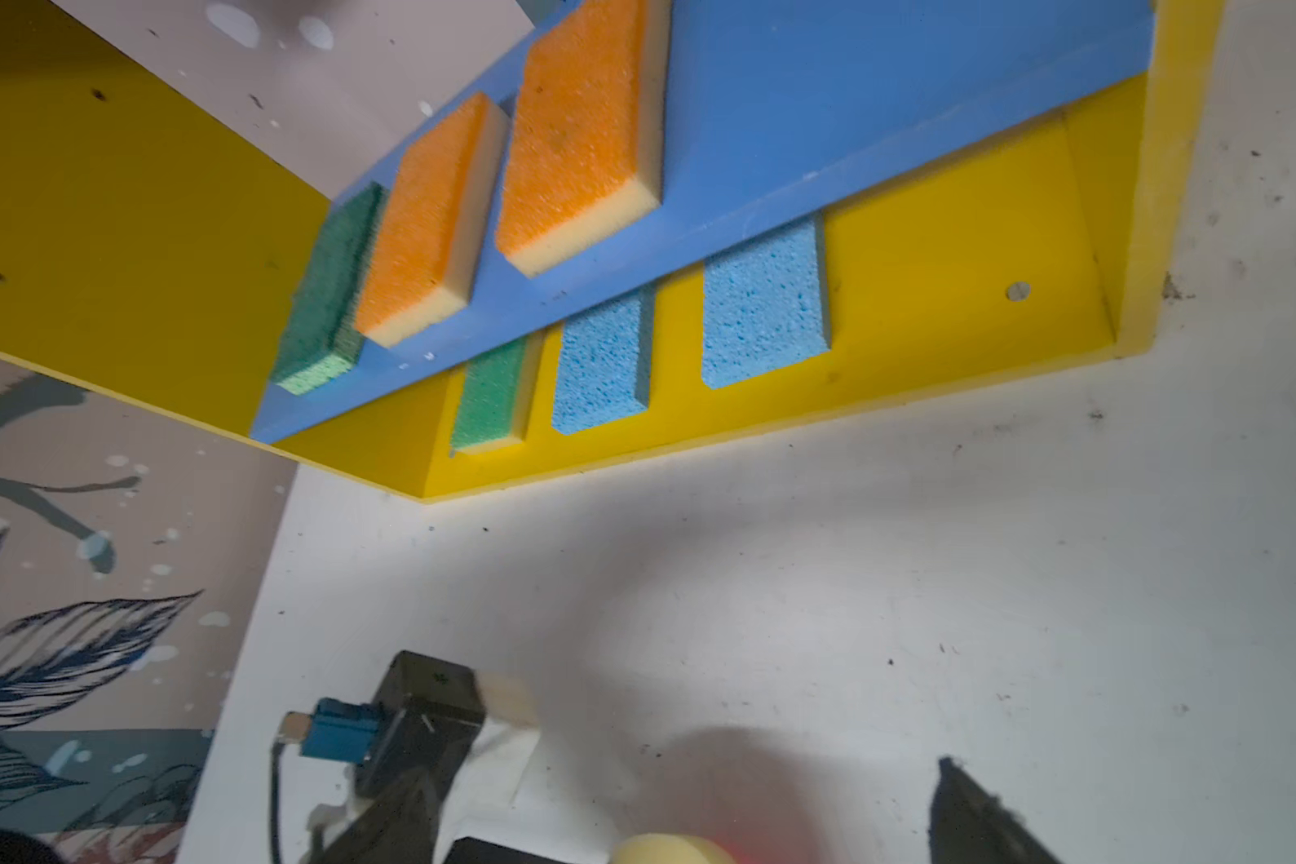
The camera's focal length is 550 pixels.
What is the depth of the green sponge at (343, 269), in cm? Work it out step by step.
Actual size: about 12.8 cm
Opposite edges: (305, 392), (371, 183)
Size in pixels = sqrt((371 - 305)^2 + (392 - 183)^2) = 219 px
Depth = focal length * actual size / size in pixels = 550 * 12.8 / 219 = 32.1 cm
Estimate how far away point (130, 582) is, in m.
0.600
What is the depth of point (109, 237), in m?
0.336
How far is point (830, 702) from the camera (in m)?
0.254
